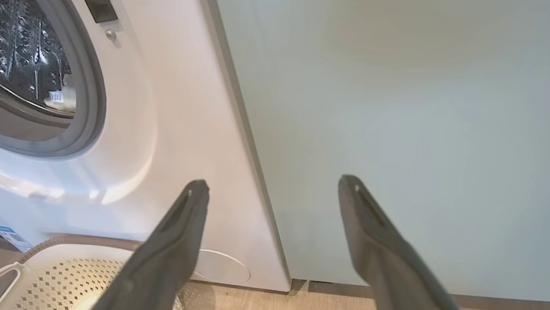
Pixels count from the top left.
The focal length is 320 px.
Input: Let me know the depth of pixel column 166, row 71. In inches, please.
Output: Approximately 10.2 inches.
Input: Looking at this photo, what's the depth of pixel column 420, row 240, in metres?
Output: Approximately 0.349 metres.
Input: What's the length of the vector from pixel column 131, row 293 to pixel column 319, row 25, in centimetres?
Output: Approximately 19.6 centimetres.
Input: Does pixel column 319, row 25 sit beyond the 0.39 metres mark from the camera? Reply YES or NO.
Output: NO.
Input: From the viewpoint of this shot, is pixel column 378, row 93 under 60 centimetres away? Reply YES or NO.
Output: YES.
